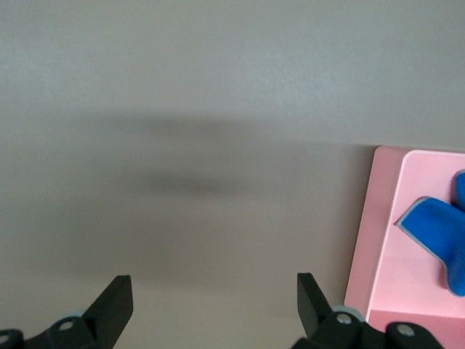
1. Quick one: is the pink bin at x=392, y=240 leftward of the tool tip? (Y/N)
N
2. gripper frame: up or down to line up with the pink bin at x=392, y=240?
down
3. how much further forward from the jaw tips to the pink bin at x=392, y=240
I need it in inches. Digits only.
11.9
